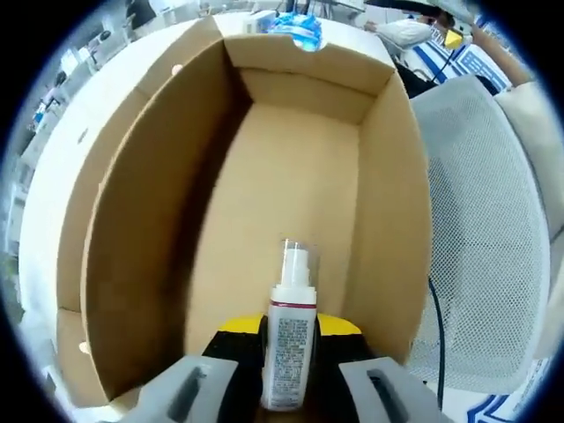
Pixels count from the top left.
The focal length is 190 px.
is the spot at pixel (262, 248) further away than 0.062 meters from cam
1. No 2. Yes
2
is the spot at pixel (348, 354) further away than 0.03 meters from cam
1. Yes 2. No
1
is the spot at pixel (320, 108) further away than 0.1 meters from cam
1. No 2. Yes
2
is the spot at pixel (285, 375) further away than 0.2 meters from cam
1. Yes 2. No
2
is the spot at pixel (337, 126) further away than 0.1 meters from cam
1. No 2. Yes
2
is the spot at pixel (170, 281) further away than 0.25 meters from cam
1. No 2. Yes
1
